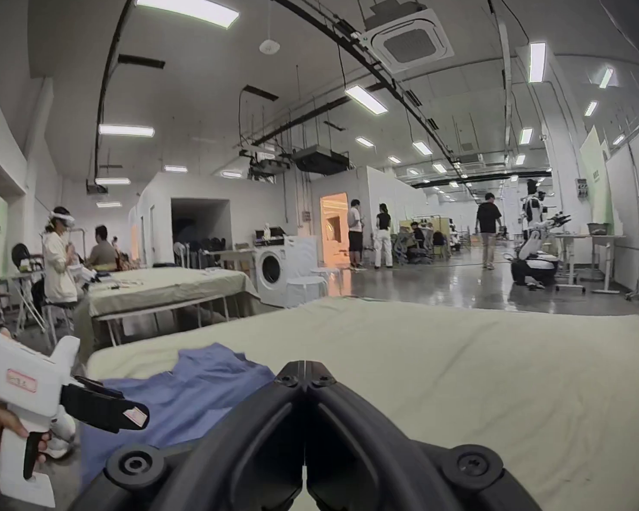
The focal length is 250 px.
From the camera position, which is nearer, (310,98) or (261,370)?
(261,370)

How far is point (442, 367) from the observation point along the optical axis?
0.459 metres

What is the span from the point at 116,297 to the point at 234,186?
22.478 feet

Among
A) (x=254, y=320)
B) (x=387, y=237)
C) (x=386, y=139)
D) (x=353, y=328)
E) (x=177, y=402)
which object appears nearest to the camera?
(x=177, y=402)

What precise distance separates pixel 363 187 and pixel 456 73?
176.97 inches

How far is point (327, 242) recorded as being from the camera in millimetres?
8231

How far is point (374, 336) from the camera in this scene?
693 millimetres

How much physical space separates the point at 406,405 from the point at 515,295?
3.270 metres

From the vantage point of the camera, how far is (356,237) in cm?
651.9

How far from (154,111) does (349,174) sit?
631.2 cm

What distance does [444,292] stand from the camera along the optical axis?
3161 millimetres

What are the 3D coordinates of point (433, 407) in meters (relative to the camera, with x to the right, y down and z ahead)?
(0.196, 0.251, 0.332)

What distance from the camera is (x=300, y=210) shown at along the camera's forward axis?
26.902 feet

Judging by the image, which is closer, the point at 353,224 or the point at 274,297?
the point at 274,297

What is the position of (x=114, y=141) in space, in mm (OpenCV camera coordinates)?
(-6444, -3725, 5406)

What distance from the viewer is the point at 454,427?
27.2 centimetres

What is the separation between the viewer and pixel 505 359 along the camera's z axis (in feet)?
1.406

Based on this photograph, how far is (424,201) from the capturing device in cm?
812.9

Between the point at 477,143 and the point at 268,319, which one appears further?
the point at 477,143

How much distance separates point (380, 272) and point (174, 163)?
735.9cm

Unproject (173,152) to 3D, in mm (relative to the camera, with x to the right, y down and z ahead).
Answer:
(-5182, -3768, 7309)

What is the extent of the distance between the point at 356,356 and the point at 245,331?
420 mm

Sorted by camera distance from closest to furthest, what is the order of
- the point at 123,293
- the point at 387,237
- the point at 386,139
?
the point at 123,293, the point at 387,237, the point at 386,139
